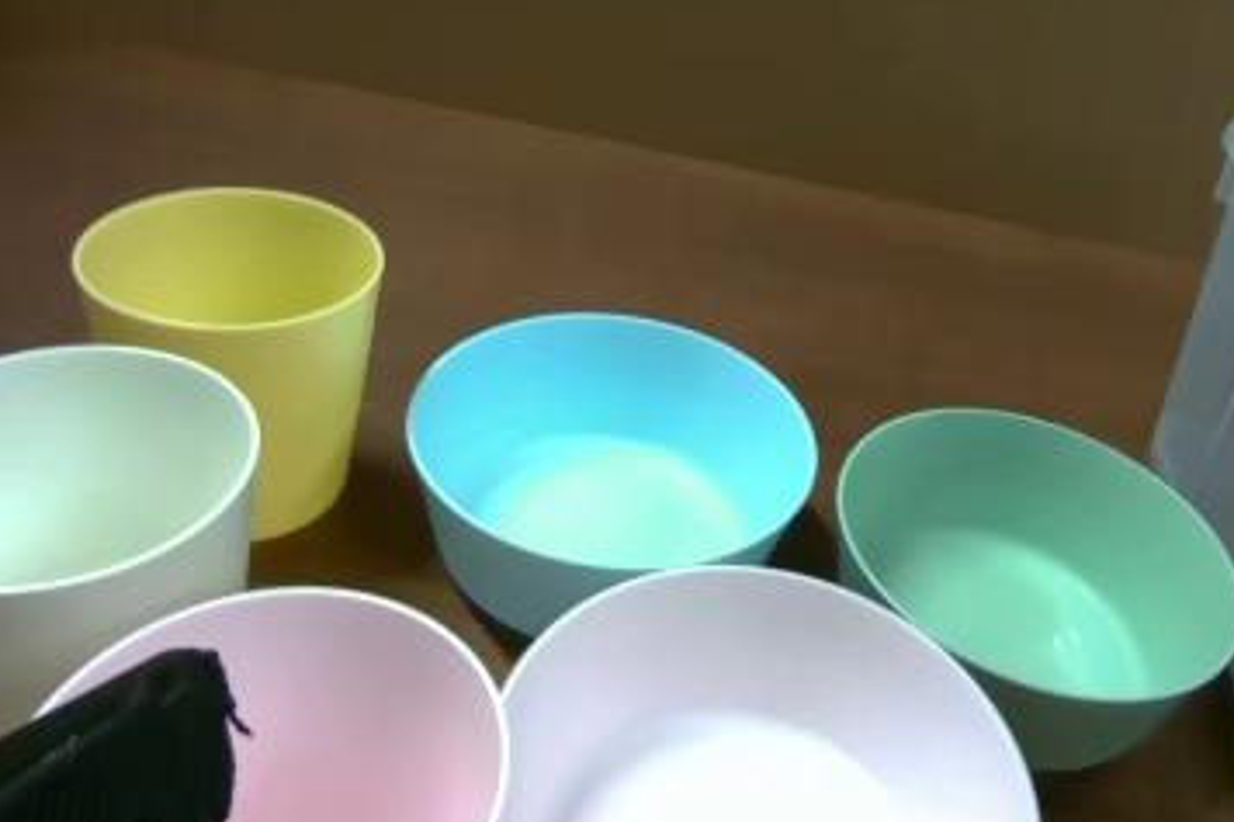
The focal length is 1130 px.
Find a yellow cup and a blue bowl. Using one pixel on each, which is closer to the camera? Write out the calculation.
Yellow cup: at (227, 272), depth ≈ 33.4 cm
Blue bowl: at (611, 442), depth ≈ 39.0 cm
Compare the depths: 33.4 < 39.0
Closer: yellow cup
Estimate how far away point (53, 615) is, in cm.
20.1
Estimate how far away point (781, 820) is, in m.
0.273
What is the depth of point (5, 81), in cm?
55.0
